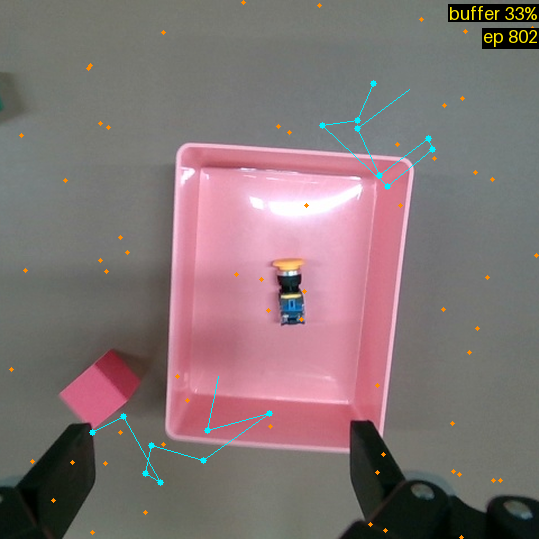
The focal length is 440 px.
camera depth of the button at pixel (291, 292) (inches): 20.4
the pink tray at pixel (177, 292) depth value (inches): 19.1
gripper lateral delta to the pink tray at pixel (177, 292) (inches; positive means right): -2.7
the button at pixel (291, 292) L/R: right
